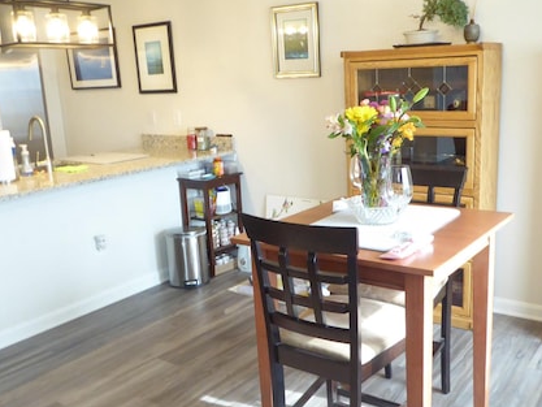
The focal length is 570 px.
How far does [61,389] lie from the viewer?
2.87 m

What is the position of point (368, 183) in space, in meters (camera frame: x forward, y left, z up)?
(2.11, -0.36, 0.07)

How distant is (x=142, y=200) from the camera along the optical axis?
4.19 m

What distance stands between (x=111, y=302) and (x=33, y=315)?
1.85ft

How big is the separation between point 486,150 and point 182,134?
2608mm

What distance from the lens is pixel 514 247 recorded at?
11.0 ft

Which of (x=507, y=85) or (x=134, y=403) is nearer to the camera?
(x=134, y=403)

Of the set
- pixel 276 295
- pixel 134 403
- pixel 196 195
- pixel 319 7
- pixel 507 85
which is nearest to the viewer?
pixel 276 295

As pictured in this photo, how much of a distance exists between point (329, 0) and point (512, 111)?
55.2 inches

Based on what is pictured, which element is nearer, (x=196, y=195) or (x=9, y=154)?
(x=9, y=154)

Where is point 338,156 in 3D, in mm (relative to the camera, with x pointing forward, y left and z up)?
(3986, -471, 323)

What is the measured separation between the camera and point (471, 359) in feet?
9.61

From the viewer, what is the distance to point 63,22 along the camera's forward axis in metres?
3.20

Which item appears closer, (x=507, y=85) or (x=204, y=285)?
(x=507, y=85)

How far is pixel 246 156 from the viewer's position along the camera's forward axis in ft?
14.9

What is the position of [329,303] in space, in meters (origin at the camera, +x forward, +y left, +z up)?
(1.83, -0.19, -0.32)

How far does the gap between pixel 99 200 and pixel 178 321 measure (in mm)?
989

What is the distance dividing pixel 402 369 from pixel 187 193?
235cm

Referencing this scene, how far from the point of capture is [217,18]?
4.43m

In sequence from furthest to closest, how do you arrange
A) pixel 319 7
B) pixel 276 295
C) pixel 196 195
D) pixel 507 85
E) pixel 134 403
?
pixel 196 195 → pixel 319 7 → pixel 507 85 → pixel 134 403 → pixel 276 295

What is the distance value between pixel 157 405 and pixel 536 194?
2.35m

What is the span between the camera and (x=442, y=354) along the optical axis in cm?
259

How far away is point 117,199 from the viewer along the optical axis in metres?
4.01
